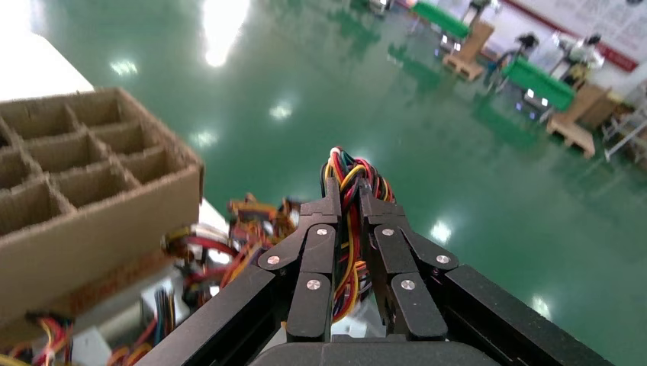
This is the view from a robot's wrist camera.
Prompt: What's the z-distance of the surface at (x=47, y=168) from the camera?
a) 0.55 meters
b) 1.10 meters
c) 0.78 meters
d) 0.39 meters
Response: a

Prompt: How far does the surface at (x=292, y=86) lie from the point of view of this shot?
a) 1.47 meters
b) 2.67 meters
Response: b

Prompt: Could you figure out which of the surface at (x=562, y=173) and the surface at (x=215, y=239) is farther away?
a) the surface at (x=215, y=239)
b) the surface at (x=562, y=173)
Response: b

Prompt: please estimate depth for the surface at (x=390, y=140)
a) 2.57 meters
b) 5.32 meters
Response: a

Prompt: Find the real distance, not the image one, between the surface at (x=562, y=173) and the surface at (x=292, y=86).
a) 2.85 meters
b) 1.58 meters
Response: a

